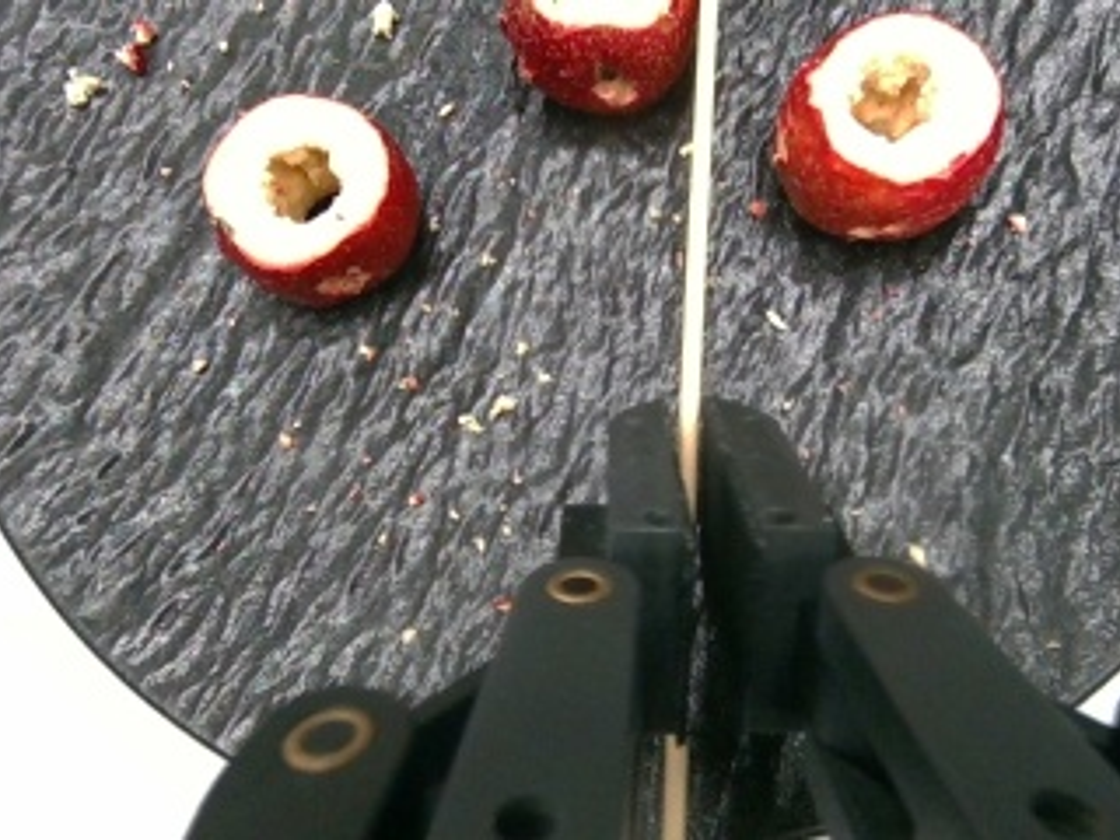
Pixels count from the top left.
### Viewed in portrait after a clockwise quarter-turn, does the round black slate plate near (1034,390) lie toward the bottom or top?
bottom

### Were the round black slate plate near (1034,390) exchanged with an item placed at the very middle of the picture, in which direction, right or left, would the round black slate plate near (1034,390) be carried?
left

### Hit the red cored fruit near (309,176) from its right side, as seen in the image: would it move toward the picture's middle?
no

